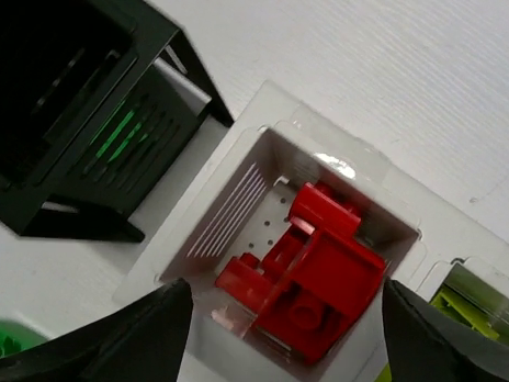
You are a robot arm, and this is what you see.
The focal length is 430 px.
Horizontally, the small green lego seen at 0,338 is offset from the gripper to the left.
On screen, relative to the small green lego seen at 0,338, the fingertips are higher.
